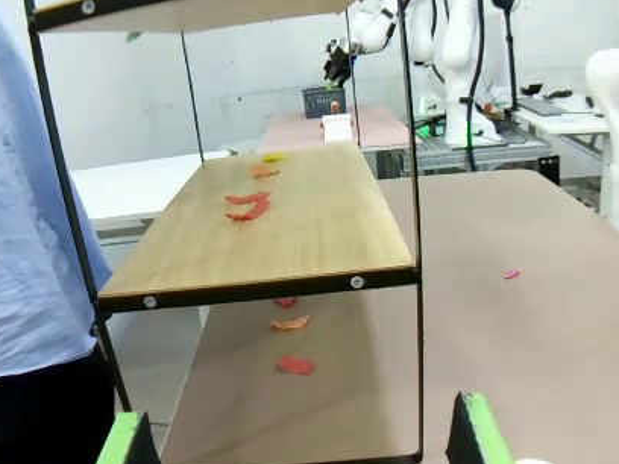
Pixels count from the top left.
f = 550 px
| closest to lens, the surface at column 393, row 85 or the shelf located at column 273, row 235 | shelf located at column 273, row 235 |
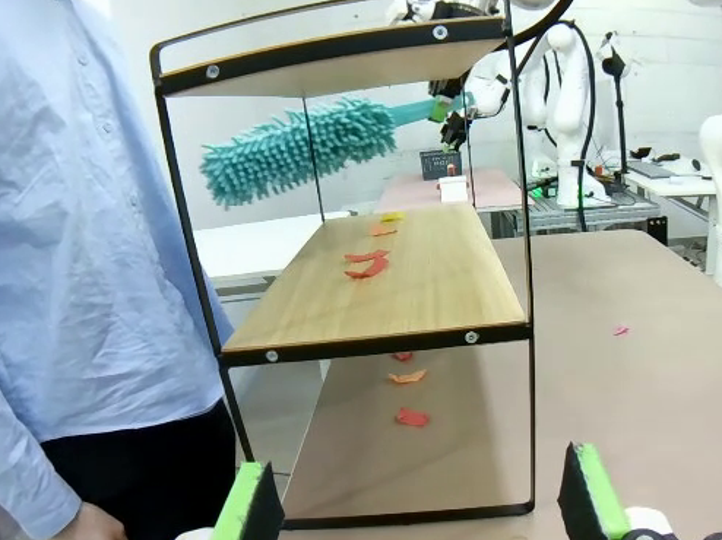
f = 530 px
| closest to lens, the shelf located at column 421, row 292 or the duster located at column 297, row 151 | shelf |
